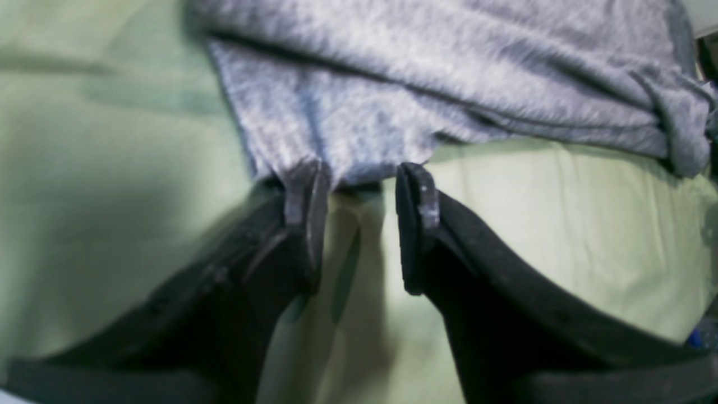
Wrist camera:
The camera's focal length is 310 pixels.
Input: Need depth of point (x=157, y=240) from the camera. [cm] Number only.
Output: 10
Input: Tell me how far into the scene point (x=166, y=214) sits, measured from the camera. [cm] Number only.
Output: 10
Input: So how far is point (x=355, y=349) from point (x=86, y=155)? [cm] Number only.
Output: 11
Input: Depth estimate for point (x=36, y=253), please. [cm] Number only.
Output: 8
